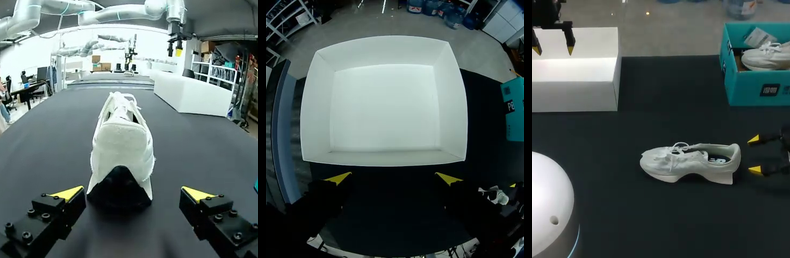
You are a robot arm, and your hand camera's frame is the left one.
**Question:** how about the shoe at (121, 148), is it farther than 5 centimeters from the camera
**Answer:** yes

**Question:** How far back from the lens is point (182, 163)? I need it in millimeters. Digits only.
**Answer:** 245

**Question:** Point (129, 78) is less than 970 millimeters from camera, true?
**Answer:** no

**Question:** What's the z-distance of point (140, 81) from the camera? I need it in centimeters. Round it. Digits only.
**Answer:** 138

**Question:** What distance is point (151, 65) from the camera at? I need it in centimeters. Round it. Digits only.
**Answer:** 383

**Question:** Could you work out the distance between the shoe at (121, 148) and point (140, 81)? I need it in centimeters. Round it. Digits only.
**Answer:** 137

